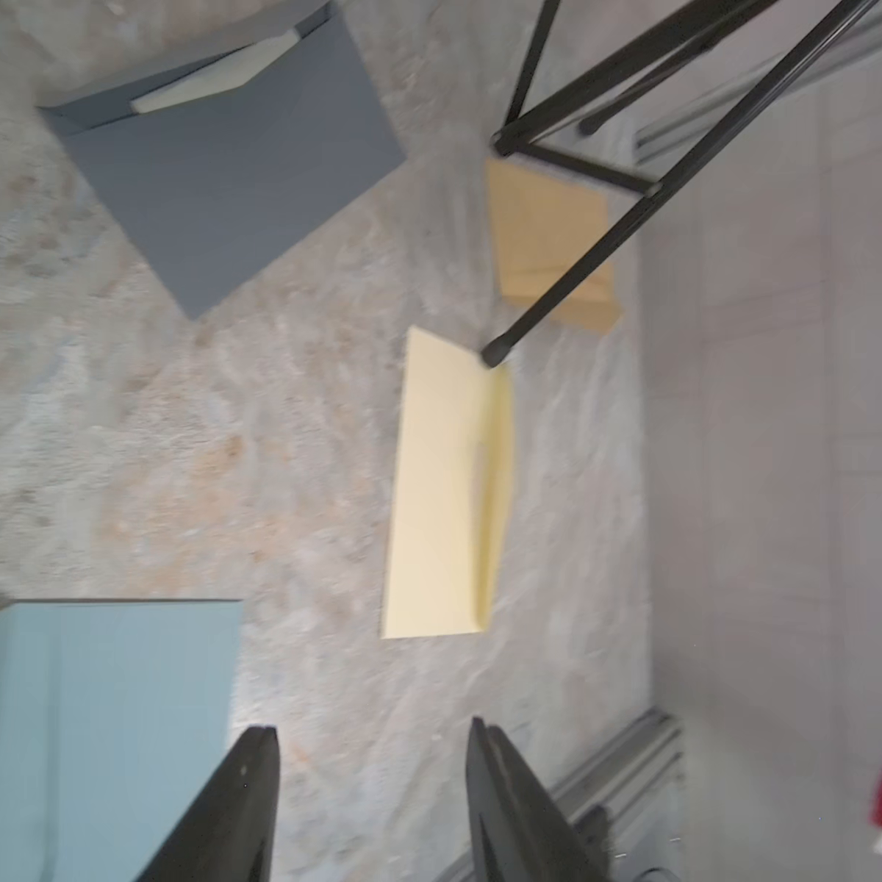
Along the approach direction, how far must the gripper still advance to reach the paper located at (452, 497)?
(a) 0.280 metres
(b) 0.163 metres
(a) 0.280 metres
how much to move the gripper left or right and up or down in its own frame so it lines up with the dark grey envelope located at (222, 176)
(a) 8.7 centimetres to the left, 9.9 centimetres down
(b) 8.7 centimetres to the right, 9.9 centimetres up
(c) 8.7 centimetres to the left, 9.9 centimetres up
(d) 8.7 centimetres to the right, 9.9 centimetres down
(c) 8.7 centimetres to the left, 9.9 centimetres up
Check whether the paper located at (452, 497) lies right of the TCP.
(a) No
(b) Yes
(b) Yes
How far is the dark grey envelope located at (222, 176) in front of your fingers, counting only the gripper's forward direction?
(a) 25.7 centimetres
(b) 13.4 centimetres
(a) 25.7 centimetres
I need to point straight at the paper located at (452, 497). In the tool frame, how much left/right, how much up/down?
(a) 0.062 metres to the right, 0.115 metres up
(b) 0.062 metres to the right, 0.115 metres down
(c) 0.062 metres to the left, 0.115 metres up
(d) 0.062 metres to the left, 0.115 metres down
(b) 0.062 metres to the right, 0.115 metres down
